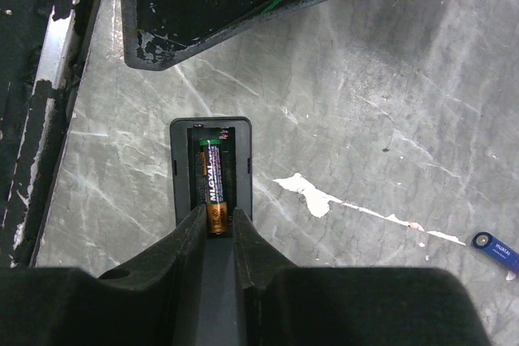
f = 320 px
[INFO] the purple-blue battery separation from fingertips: 0.146 m
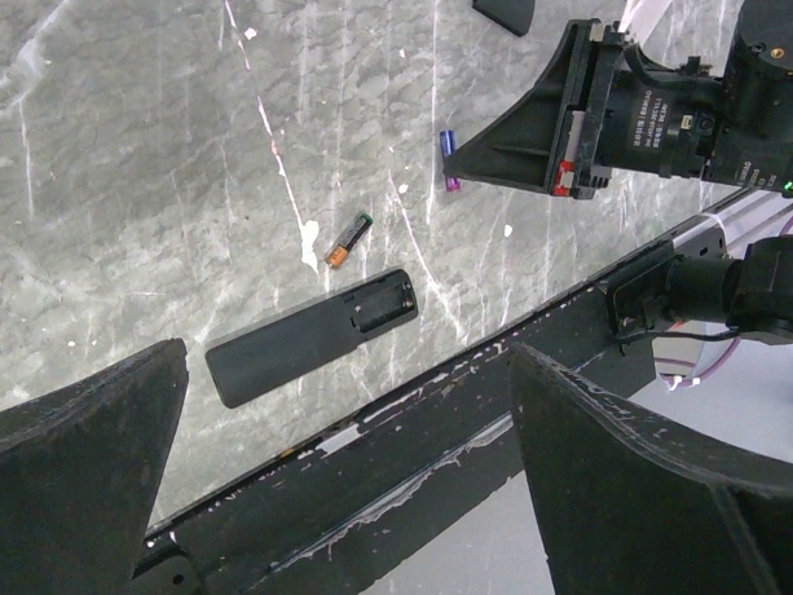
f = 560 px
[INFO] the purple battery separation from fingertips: 0.303 m
